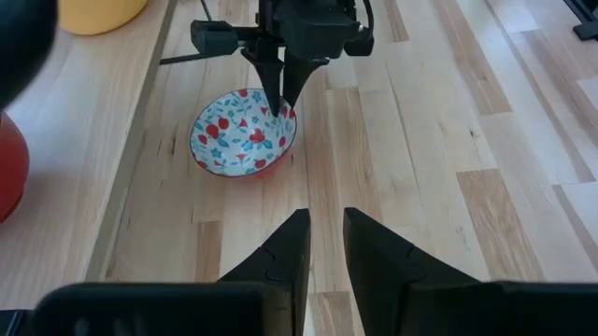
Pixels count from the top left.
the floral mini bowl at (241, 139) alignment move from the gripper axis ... left: 8.6 centimetres, then down: 3.8 centimetres
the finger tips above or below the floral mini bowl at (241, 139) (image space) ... below
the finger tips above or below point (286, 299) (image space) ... above
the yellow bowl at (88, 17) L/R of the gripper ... left
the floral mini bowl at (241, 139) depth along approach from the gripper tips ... 27.6 centimetres
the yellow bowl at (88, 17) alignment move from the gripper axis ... left: 21.2 centimetres, then up: 9.6 centimetres
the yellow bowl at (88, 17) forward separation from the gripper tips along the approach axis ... 21.8 centimetres
